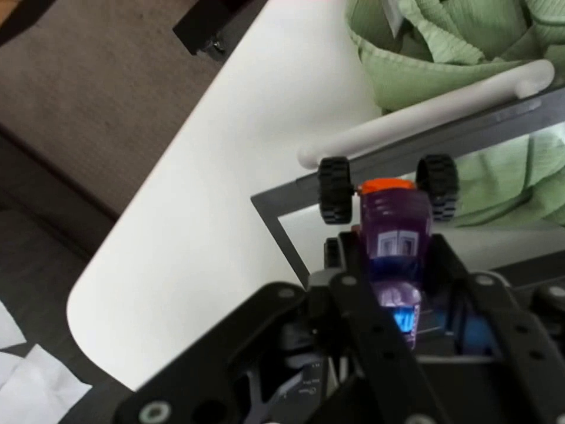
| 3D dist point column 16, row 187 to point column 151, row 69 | 471mm |
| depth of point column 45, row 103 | 1294mm |
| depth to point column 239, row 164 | 414mm |
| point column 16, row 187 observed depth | 1195mm |
